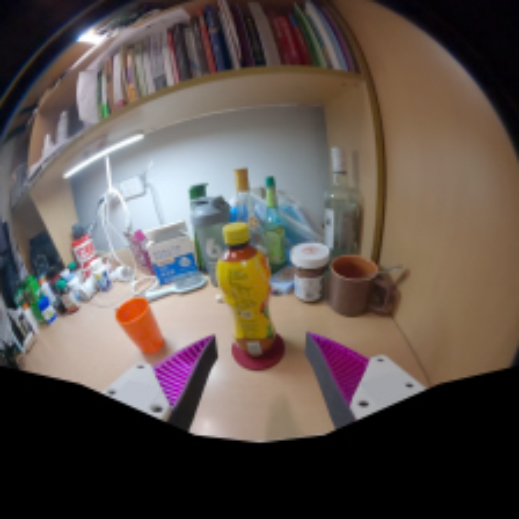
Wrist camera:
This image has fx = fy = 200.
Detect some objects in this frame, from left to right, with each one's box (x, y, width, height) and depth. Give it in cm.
orange plastic cup: [116, 297, 49, 57]; 34.1 cm
yellow bottle: [215, 222, 70, 149]; 21.5 cm
clear glass bottle: [324, 148, 37, 112]; 39.5 cm
brown mug: [329, 255, 67, 62]; 33.6 cm

